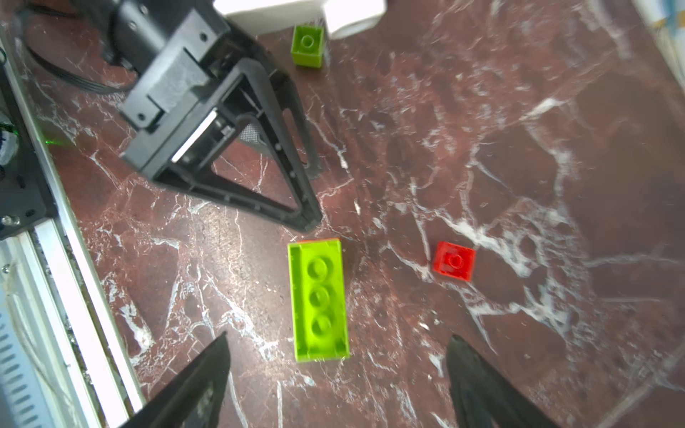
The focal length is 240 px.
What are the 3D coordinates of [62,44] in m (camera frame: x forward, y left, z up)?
(0.287, 0.329, 0.185)

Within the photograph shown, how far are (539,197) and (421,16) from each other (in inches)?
9.57

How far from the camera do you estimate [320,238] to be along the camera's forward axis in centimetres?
27.4

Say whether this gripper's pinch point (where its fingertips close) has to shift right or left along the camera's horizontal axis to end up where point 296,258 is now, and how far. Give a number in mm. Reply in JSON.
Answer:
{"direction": "left", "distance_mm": 26}

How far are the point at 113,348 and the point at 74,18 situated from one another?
366 mm

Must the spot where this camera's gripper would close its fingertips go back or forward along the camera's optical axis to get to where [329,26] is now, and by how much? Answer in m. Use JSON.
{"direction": "forward", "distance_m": 0.037}

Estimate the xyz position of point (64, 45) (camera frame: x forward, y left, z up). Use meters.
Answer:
(0.287, 0.328, 0.183)

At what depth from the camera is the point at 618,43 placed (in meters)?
0.288

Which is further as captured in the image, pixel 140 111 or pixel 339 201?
pixel 339 201

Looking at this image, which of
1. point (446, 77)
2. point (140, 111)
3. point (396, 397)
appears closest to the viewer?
point (140, 111)

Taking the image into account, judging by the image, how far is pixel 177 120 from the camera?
96 mm

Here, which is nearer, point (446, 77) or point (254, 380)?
point (254, 380)

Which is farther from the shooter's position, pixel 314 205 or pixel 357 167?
pixel 357 167

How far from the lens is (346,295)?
0.271m

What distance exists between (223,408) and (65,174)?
0.308 meters

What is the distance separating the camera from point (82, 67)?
28.6 cm

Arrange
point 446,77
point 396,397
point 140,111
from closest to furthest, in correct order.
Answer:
point 140,111
point 396,397
point 446,77

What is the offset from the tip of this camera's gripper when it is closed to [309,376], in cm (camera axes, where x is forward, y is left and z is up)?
(17.0, 3.2, -12.1)

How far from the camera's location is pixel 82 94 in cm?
28.4

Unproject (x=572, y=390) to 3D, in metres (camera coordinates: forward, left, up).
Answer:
(0.265, -0.259, -0.186)

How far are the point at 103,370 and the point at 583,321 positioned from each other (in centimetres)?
53.5

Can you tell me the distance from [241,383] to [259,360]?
31 mm

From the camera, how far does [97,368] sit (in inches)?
10.38

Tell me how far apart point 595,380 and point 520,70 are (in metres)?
0.339

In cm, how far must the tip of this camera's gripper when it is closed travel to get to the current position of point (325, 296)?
5.3

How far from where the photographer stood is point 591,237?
0.275 m

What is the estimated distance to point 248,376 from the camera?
26.5 centimetres
